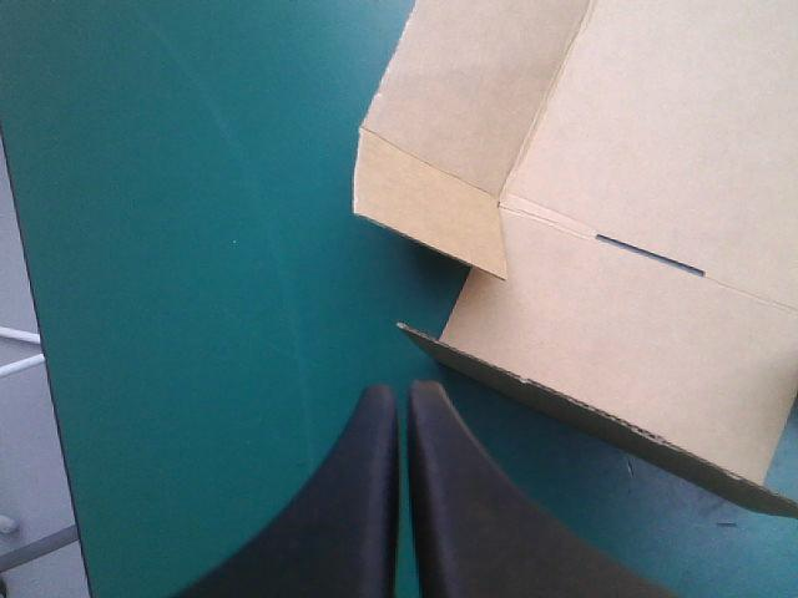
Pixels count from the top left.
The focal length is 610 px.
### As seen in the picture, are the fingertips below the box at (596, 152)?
Yes.

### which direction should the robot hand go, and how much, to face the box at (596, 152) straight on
Move the gripper 12.1cm right and 0.6cm up.

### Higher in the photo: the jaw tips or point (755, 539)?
The jaw tips are higher in the photo.

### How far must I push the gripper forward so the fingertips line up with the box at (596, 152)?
Still 26.6cm.

